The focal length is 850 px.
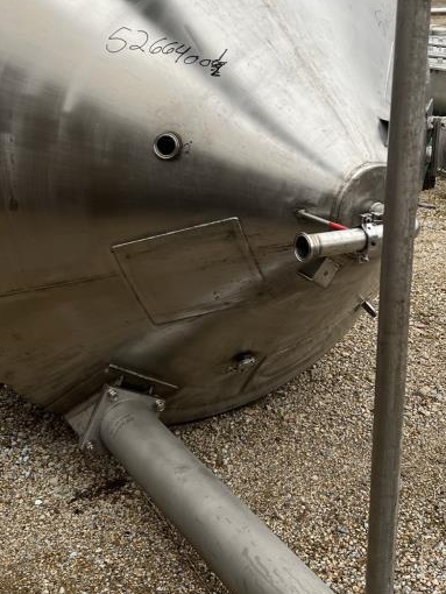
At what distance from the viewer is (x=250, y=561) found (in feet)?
8.55

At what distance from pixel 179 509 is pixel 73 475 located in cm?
96

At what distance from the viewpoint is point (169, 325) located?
2.94 meters

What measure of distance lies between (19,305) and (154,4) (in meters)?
1.11

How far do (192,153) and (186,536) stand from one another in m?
1.25

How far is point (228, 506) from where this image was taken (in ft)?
9.23

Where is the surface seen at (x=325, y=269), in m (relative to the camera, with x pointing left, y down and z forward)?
(-0.30, -0.08, 2.50)

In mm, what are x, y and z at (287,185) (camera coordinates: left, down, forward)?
(-191, -331, 2510)

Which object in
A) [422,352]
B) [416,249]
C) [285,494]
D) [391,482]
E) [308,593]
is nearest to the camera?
[391,482]

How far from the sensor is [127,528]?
133 inches

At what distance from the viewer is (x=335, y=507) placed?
3.49 metres

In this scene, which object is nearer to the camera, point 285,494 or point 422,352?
point 285,494

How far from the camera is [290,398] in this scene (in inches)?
168

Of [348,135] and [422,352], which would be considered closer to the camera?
[348,135]

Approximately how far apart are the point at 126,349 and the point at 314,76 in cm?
117

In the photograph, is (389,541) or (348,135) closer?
(389,541)

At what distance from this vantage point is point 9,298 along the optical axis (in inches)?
116

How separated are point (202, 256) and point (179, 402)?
0.93 meters

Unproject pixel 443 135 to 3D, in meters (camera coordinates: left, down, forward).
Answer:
(-0.80, -0.58, 3.01)

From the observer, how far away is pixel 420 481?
12.1 feet

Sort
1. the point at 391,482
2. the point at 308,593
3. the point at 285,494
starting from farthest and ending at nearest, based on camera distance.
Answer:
the point at 285,494 > the point at 308,593 > the point at 391,482

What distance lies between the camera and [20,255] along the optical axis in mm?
2844

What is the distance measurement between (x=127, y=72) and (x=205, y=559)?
1545 millimetres
